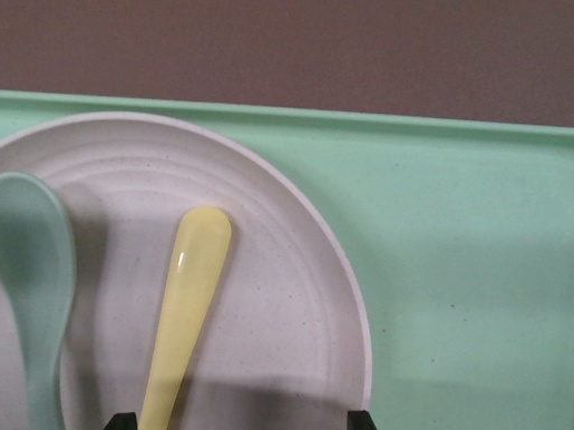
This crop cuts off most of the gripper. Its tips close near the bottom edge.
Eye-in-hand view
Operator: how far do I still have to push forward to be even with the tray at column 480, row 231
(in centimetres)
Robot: ~3.2 centimetres
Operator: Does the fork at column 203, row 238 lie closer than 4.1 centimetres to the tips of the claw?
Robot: Nope
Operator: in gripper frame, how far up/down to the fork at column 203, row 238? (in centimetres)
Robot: Up by 7.0 centimetres
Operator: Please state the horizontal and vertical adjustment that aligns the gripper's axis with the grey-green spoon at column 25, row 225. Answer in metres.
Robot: Left by 0.087 metres / up by 0.076 metres
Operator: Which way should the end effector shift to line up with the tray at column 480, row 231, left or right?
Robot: Right
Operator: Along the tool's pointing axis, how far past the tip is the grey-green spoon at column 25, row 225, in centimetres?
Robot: ~1.7 centimetres
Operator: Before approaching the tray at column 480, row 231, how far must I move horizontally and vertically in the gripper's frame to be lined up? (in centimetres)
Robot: Right by 10.3 centimetres / up by 7.3 centimetres
